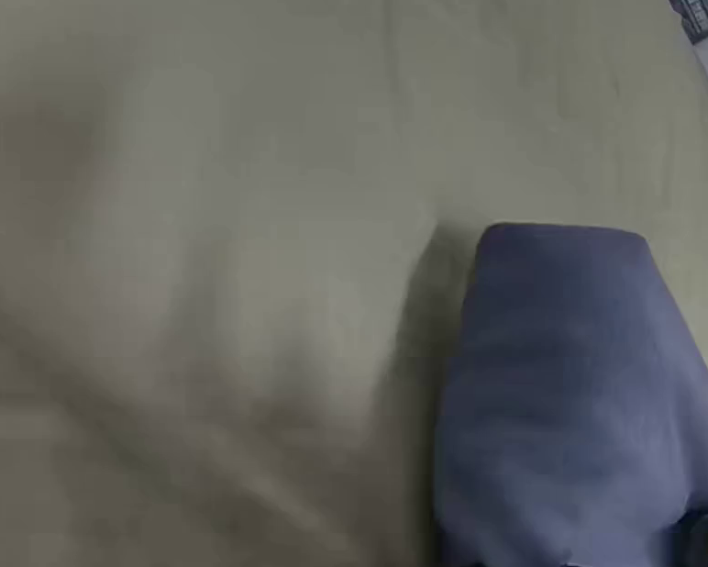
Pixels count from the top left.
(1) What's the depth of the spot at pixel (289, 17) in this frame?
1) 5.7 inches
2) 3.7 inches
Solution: 1) 5.7 inches
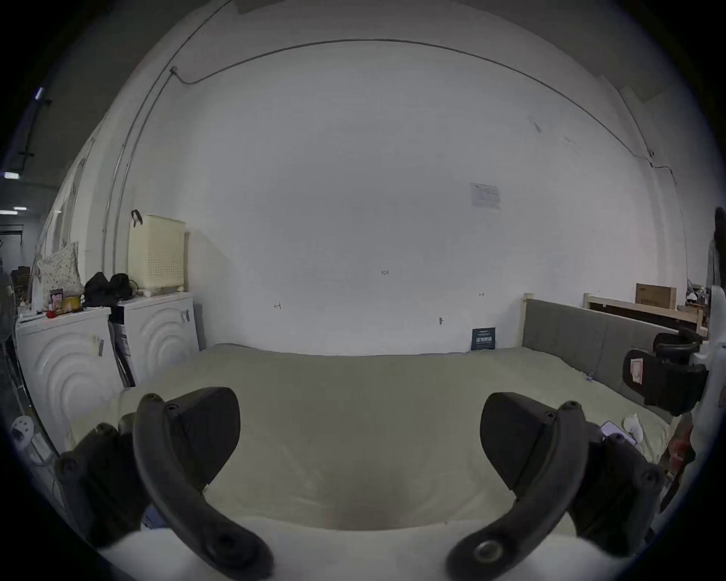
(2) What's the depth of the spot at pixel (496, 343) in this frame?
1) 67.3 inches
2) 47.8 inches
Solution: 2) 47.8 inches
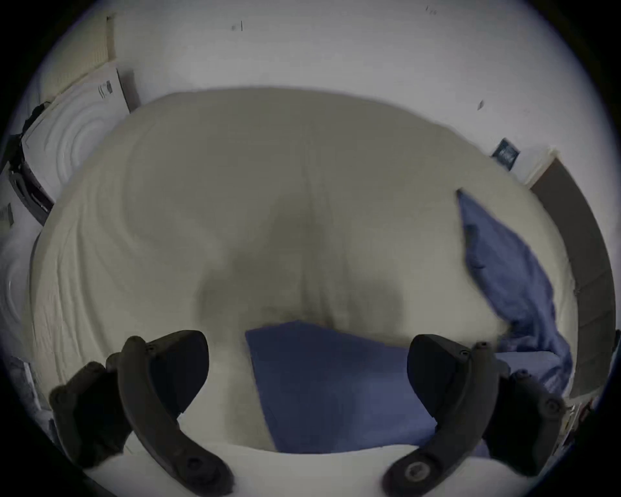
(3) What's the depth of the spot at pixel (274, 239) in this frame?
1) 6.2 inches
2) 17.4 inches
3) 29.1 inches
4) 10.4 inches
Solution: 1) 6.2 inches
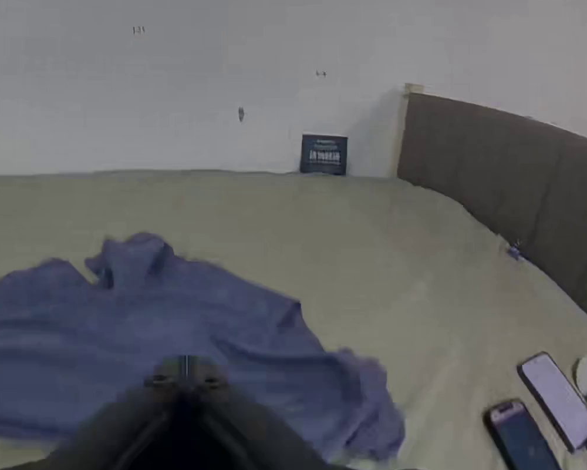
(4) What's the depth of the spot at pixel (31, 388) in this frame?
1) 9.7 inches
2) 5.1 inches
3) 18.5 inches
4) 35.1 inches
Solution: 1) 9.7 inches
